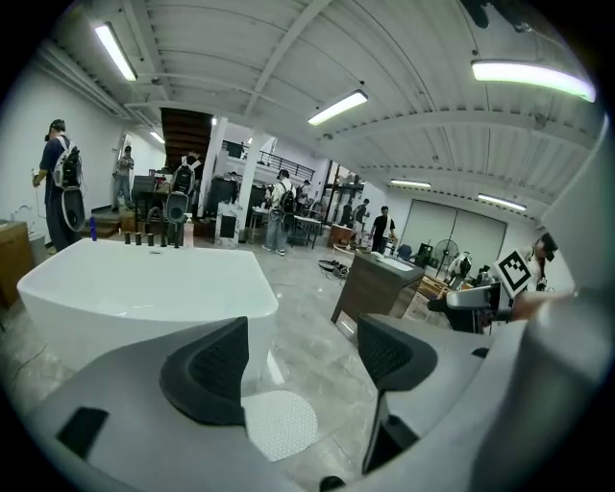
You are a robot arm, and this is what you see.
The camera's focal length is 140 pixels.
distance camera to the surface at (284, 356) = 34.9 in.
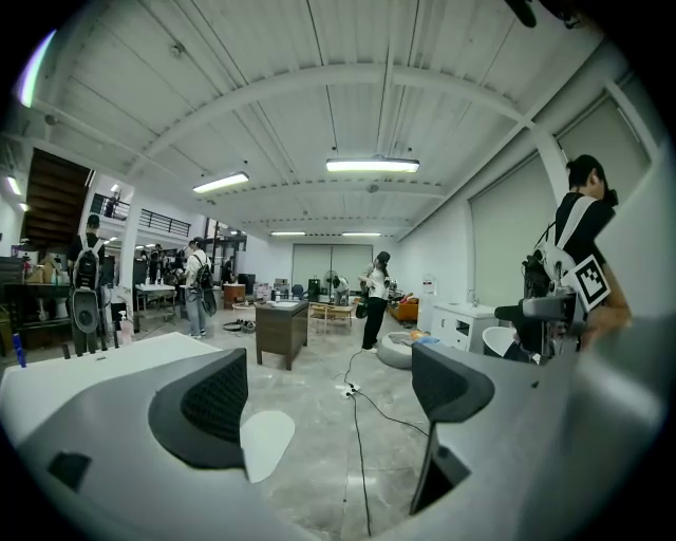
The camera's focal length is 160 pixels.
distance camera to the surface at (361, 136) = 63.2 in.
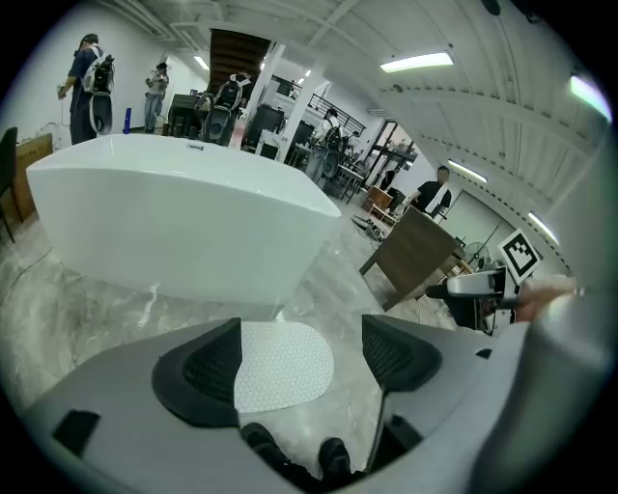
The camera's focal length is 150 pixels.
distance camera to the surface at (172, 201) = 11.5 in.
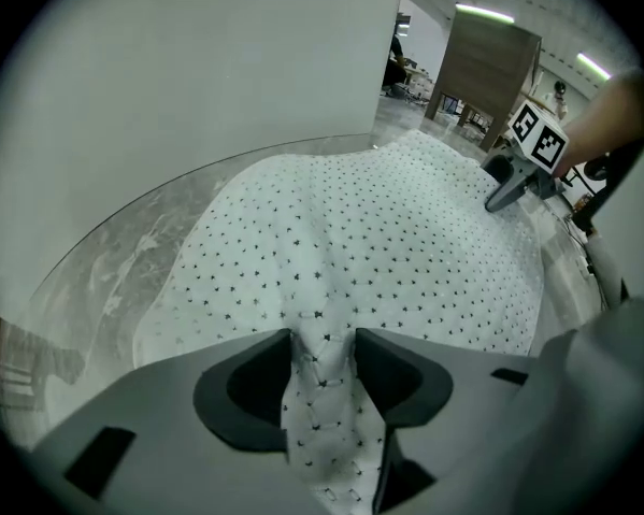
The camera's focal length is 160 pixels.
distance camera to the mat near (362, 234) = 6.2 in.
